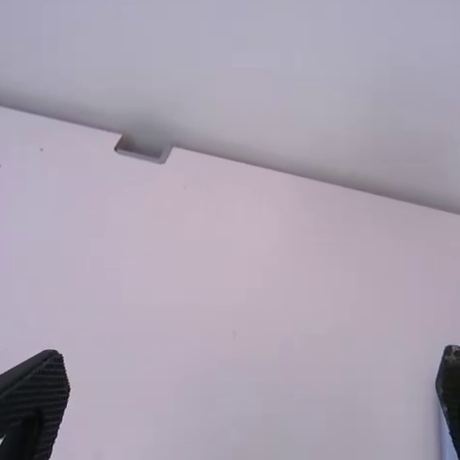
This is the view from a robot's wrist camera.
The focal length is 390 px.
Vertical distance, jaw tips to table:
0.241 m.
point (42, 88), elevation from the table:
0.022 m.
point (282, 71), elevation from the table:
0.114 m.
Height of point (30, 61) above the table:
0.058 m.
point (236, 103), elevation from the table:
0.064 m.
